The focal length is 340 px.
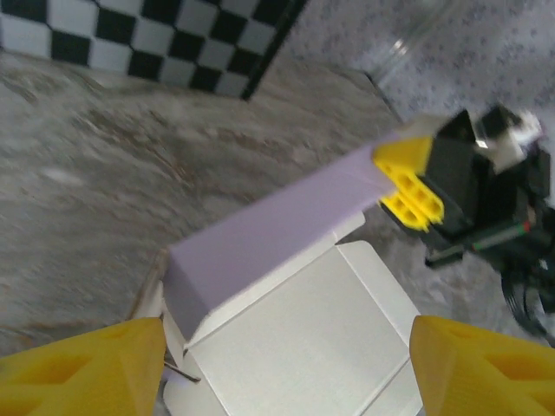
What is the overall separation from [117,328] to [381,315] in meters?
0.334

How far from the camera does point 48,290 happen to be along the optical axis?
0.858ft

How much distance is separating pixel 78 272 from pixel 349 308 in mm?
258

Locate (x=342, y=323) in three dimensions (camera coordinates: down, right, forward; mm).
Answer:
(118, 63, 349)

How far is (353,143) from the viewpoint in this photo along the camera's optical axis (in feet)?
2.030

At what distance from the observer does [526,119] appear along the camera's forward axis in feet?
0.888

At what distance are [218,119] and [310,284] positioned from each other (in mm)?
258

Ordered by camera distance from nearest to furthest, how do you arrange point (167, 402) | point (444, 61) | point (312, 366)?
point (167, 402)
point (312, 366)
point (444, 61)

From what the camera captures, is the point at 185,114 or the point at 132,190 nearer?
the point at 132,190

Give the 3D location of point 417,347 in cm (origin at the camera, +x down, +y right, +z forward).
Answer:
(3.7, 3.6, 8.9)

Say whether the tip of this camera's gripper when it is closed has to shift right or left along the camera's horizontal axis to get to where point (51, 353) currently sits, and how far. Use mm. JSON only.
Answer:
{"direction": "left", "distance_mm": 50}

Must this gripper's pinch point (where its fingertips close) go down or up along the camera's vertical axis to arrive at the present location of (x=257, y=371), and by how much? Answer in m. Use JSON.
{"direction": "down", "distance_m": 0.113}

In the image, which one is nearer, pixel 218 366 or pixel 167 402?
pixel 167 402

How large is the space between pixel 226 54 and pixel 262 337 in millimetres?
348

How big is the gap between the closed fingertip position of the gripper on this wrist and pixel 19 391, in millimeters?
58

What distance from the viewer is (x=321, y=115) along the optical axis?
0.613 m

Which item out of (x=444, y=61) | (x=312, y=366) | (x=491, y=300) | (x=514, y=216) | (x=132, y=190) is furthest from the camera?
(x=444, y=61)

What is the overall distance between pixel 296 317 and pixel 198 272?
202mm

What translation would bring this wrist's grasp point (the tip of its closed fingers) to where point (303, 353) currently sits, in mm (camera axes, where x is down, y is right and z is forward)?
(104, 19, 233)

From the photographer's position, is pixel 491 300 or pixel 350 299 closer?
pixel 350 299

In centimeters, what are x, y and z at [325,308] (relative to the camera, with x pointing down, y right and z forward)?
(10.3, 4.5, 35.0)

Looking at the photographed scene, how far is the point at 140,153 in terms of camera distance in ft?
1.220

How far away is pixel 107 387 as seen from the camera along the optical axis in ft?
0.216

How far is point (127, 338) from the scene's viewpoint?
76 millimetres

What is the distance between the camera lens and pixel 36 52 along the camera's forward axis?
1.196 ft

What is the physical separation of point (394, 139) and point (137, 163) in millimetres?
262

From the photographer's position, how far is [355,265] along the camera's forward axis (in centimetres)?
40.5
